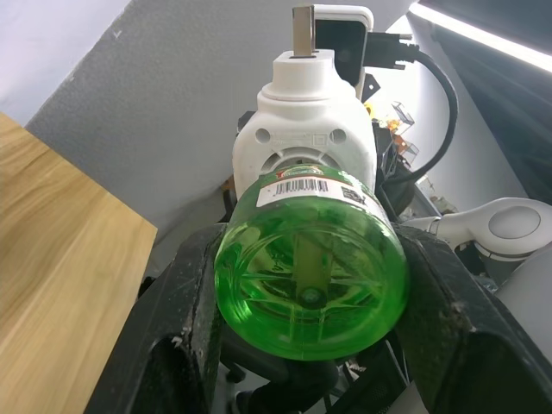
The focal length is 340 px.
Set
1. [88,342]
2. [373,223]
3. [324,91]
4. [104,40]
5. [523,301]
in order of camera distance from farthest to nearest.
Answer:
1. [104,40]
2. [88,342]
3. [523,301]
4. [324,91]
5. [373,223]

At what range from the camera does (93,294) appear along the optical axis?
0.385m

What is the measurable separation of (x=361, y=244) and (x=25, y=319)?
1.140ft

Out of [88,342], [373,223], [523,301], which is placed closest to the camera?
[373,223]

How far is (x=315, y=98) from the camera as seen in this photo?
11.4cm

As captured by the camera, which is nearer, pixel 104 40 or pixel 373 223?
pixel 373 223

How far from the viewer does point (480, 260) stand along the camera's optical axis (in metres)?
0.300

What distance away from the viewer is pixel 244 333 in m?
0.081

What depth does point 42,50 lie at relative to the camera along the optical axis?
0.475m

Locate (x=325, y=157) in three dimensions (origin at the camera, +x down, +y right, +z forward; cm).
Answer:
(-1.6, 1.8, 11.9)

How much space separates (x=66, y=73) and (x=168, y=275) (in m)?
0.732

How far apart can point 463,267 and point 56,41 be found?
0.601 metres

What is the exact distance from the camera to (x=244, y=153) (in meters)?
0.121

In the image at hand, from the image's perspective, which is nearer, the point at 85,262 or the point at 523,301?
the point at 523,301

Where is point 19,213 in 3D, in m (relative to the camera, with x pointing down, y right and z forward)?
(0.011, -0.288, 0.386)

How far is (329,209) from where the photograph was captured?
7.1 cm

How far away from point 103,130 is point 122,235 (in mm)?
340

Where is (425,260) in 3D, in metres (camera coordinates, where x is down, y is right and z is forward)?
(0.012, 0.032, 0.072)

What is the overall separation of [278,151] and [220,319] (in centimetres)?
5.9

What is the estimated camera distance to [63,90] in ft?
2.214

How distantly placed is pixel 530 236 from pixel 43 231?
491 mm

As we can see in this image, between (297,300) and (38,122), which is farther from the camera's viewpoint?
(38,122)

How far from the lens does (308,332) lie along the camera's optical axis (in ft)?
0.269
